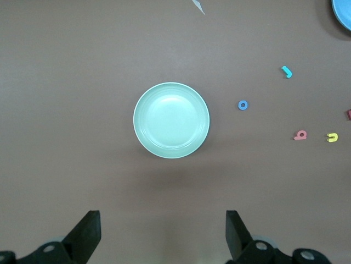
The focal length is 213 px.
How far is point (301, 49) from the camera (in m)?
0.536
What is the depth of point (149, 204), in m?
0.618
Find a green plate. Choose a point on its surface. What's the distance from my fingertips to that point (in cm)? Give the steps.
Where the fingertips would meet: pixel (163, 215), depth ≈ 16.4 cm
Green plate: pixel (170, 120), depth ≈ 57.2 cm
Forward = object depth - fingertip depth = 57.2 - 16.4 = 40.8 cm
Right of the fingertips ≈ -0.7 cm
Down from the fingertips ≈ -9.9 cm
Distance = √(forward² + right² + down²) = √(40.8² + (-0.7)² + (-9.9)²) = 42.0 cm
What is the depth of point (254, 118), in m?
0.568
